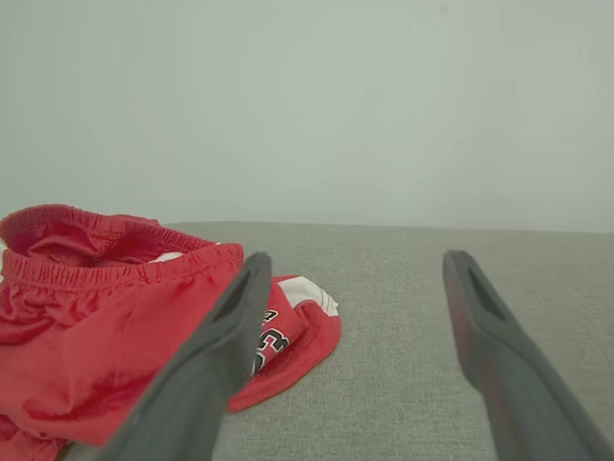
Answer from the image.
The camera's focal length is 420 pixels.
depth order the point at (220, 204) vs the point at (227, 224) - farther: the point at (220, 204)
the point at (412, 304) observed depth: 0.33 metres
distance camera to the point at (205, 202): 0.68 metres
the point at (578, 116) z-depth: 0.56 metres
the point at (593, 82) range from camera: 0.54 metres
